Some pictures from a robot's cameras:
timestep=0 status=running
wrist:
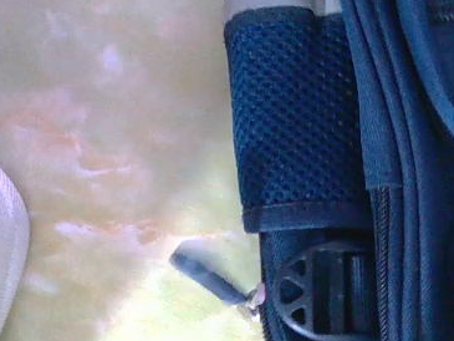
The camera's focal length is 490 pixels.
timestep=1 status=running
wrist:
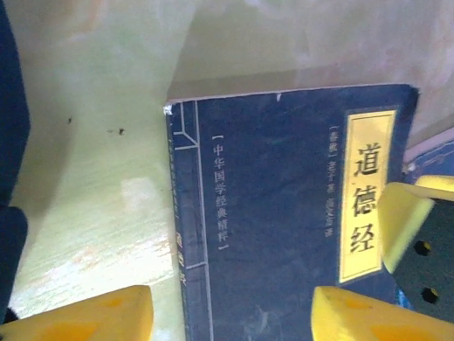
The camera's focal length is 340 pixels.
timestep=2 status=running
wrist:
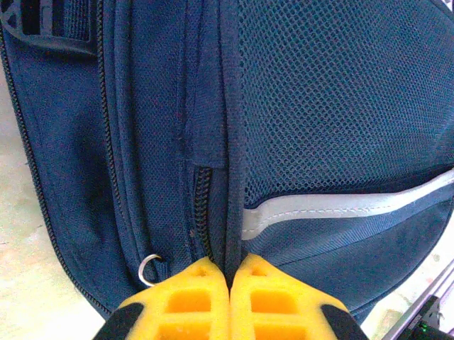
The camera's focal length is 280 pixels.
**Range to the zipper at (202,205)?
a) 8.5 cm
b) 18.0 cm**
a

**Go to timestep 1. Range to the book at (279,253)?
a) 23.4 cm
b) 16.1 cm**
b

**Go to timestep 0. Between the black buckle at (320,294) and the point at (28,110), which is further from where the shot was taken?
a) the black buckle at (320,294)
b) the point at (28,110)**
b

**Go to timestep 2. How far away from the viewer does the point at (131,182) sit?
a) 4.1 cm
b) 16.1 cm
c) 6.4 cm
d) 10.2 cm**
d

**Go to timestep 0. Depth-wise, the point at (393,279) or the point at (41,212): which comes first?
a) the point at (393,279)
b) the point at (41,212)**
a

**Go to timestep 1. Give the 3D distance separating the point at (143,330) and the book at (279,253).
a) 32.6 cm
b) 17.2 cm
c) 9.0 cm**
c

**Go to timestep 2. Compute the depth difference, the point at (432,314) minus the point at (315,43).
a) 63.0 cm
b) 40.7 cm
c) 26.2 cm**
b

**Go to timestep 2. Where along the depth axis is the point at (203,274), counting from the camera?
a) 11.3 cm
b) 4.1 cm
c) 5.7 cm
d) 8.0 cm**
d

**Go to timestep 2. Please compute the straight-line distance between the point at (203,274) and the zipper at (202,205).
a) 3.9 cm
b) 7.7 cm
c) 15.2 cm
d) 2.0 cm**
d

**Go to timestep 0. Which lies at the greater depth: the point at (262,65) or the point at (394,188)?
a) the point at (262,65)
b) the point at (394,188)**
a

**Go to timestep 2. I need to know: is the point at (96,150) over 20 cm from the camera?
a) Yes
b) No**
b

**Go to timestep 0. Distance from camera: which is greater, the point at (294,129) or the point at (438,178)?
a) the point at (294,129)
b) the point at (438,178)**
a

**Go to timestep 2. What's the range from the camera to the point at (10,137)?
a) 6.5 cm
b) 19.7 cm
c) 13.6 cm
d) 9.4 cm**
c

